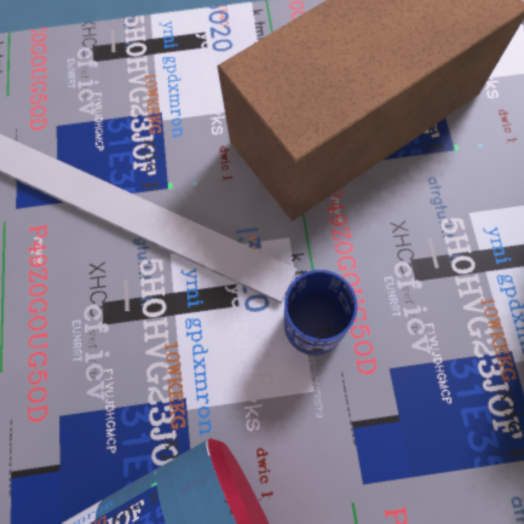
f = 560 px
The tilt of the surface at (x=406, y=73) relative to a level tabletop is 0°.
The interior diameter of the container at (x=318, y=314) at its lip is 31mm.
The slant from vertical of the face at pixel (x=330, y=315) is 90°.
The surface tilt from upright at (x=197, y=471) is 43°.
